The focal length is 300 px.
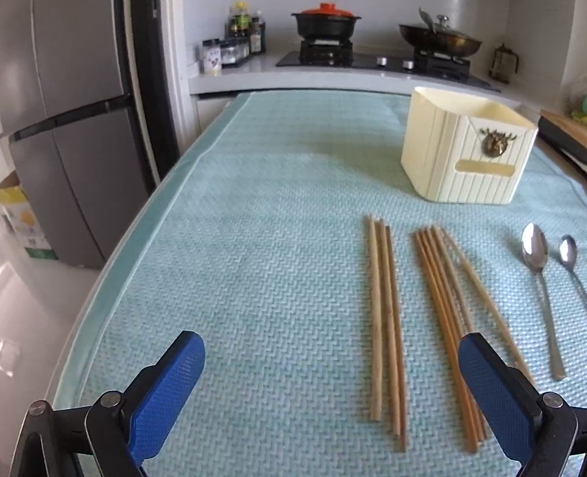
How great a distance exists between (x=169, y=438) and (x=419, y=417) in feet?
0.588

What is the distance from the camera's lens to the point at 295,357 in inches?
8.71

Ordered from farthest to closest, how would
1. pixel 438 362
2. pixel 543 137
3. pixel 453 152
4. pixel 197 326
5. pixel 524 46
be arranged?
pixel 524 46 → pixel 543 137 → pixel 453 152 → pixel 197 326 → pixel 438 362

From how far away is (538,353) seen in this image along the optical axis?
0.635 feet

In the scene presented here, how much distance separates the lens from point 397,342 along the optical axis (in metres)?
0.222

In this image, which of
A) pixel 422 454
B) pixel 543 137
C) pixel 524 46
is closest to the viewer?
pixel 422 454

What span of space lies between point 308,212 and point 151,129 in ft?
2.387

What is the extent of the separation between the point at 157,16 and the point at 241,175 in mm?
608

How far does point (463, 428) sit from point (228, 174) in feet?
1.389

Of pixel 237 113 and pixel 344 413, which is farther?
pixel 237 113

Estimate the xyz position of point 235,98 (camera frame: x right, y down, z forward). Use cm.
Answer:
(-16.7, -38.3, 76.4)

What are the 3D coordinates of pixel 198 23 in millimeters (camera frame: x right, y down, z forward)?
(-328, -687, 764)

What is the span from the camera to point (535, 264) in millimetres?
269

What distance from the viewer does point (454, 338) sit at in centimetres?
21.6

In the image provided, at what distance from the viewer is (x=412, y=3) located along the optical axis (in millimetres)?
976

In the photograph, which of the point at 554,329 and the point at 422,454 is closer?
the point at 422,454

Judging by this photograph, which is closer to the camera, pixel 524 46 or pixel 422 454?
pixel 422 454

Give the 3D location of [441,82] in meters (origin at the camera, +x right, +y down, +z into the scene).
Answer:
(0.428, -0.474, 0.744)

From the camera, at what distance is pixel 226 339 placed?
0.236 meters

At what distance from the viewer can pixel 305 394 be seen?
0.649 ft

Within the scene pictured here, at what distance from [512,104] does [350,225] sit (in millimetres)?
824

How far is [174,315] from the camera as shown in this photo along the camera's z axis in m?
0.253

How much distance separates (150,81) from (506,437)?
0.973 meters
